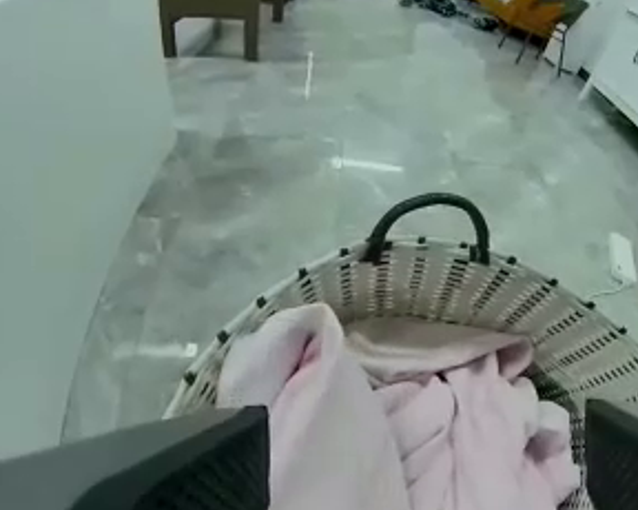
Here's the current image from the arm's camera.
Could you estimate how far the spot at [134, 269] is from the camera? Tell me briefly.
The range from the camera to the spot at [134, 269] is 760 mm.

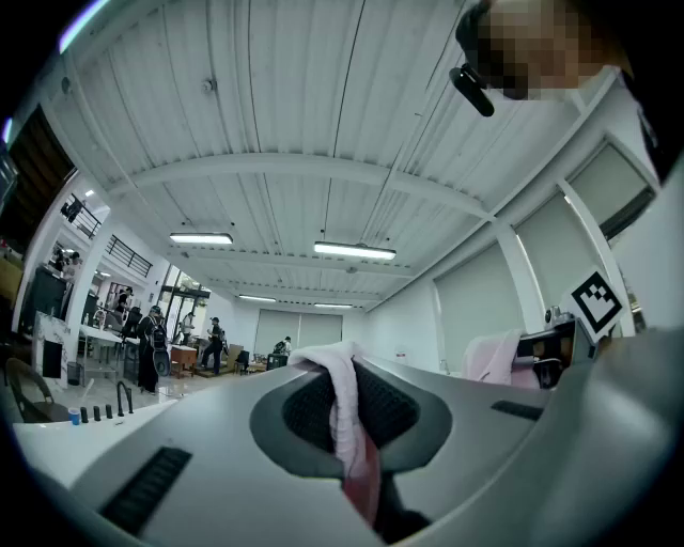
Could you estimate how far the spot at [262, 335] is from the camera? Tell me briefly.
The range from the camera to the spot at [262, 335] is 4901 mm.

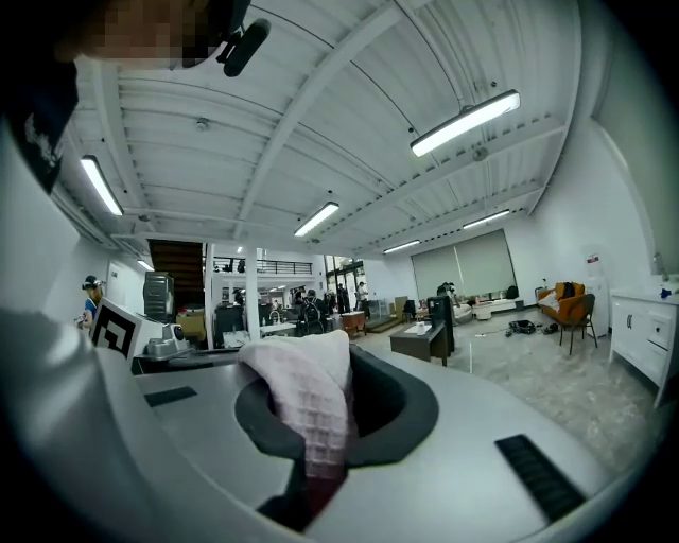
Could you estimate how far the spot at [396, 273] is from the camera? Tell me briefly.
The range from the camera to the spot at [396, 273] is 5526 mm.

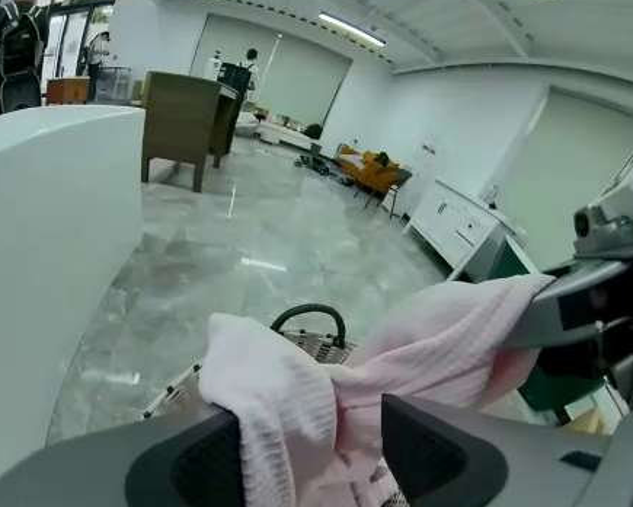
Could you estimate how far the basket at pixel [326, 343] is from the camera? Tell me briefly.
The range from the camera to the basket at pixel [326, 343] is 306 mm.

